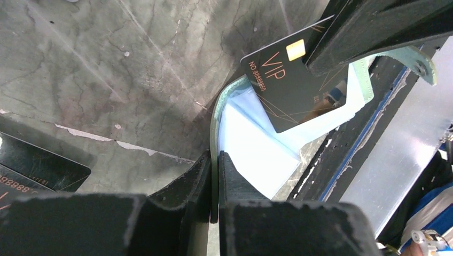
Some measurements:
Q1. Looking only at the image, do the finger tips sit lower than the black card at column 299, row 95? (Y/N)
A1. Y.

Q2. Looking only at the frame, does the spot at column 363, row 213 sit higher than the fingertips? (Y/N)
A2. N.

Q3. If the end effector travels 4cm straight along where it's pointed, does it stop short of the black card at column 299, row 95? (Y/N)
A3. N

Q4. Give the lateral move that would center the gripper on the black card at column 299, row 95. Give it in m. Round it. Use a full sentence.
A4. I need to move sideways to line up with the black card at column 299, row 95, and the move is 0.05m right.

